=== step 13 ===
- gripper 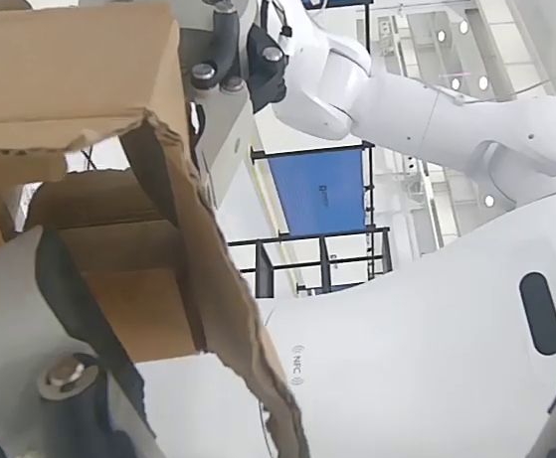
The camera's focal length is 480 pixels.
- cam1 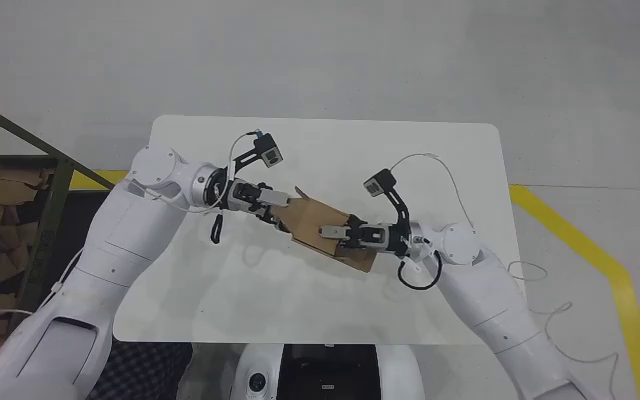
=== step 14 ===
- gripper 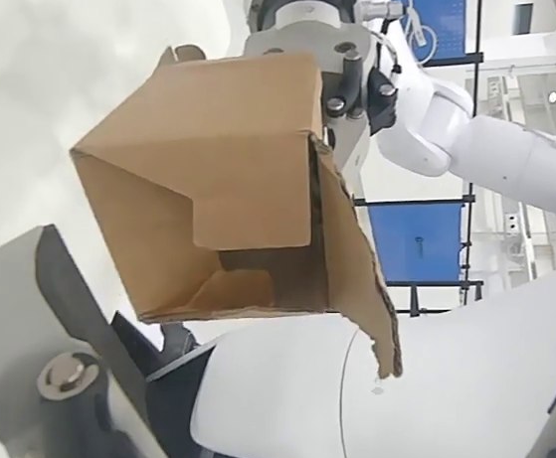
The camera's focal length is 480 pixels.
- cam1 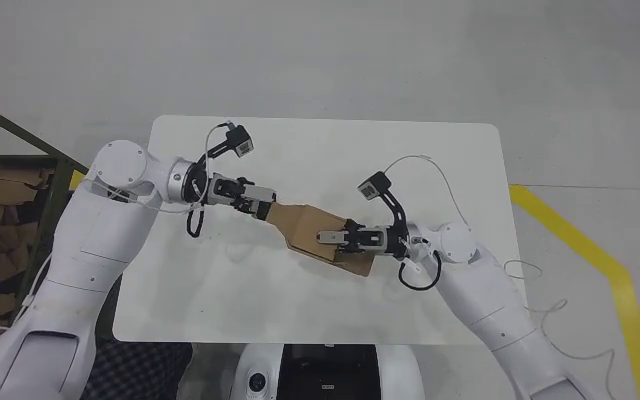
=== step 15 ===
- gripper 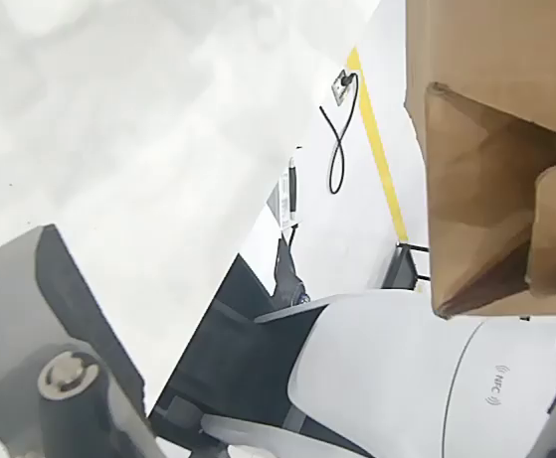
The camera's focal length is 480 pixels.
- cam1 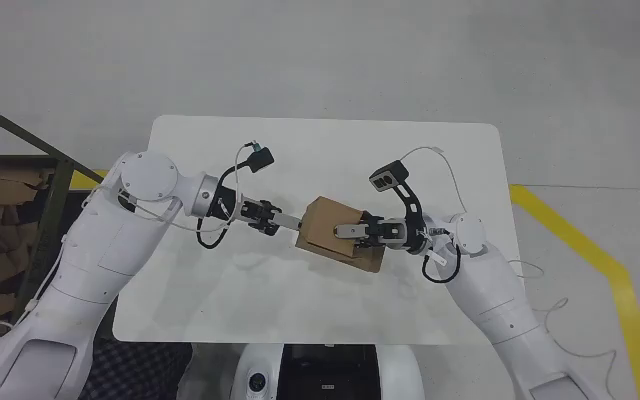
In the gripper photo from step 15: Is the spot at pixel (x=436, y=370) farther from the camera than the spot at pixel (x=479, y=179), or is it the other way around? The spot at pixel (x=436, y=370).
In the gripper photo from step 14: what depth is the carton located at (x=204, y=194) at Approximately 0.167 m.
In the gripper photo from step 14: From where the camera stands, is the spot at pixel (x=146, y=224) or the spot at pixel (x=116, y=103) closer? The spot at pixel (x=146, y=224).
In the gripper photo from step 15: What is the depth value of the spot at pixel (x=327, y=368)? Approximately 0.513 m.
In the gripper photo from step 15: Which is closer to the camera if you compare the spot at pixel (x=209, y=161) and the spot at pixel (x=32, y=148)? The spot at pixel (x=32, y=148).
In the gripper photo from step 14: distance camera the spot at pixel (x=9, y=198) Approximately 0.355 m.
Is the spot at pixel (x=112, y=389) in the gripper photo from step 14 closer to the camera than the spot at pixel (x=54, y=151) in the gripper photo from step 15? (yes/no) Yes.
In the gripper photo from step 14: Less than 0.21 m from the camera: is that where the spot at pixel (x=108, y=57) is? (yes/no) No.
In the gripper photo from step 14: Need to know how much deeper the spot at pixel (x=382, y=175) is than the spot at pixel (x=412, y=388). Approximately 3.722 m.
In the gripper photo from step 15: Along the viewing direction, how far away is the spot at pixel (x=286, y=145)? Approximately 0.489 m.
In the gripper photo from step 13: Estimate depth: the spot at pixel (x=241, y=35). Approximately 0.190 m.
